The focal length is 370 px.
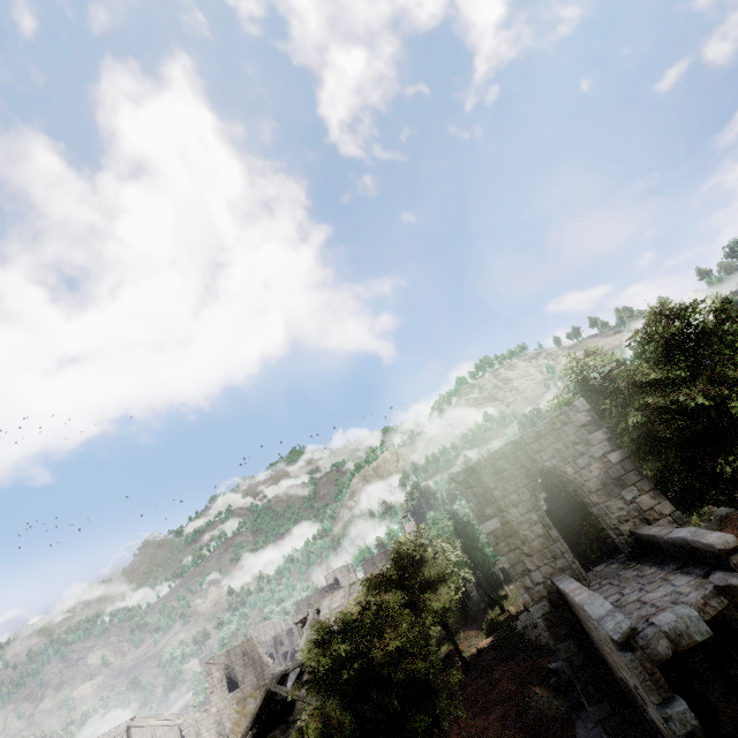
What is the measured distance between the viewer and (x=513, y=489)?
14.1 m

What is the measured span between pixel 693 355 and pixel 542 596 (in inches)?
425

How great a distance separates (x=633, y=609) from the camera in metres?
9.05

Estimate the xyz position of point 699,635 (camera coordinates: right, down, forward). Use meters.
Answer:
(6.61, 5.34, 7.39)

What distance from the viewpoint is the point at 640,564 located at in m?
11.7

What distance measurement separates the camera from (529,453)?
47.4 ft

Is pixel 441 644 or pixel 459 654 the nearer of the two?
pixel 459 654

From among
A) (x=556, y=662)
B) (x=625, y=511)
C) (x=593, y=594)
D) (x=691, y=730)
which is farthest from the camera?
(x=556, y=662)

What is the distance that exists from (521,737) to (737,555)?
40.0 feet

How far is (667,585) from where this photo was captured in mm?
9328

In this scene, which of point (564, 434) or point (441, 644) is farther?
point (441, 644)

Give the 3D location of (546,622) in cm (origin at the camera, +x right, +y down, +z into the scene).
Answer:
(597, 854, 1245)

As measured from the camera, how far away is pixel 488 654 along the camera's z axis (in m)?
22.7

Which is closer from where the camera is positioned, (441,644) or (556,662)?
(556,662)

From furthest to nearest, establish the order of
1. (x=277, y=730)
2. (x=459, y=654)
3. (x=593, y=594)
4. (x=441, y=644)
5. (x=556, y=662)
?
(x=441, y=644) → (x=277, y=730) → (x=459, y=654) → (x=556, y=662) → (x=593, y=594)

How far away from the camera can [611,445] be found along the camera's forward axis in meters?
13.8

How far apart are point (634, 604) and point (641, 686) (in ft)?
8.35

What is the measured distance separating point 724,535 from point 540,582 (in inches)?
243

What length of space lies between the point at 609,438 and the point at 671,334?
5071 millimetres

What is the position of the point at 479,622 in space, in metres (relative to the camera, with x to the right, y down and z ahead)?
(9.88, 22.70, 33.09)

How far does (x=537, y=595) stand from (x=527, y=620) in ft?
48.3

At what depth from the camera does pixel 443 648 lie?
32.2 m

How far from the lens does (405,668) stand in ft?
38.9
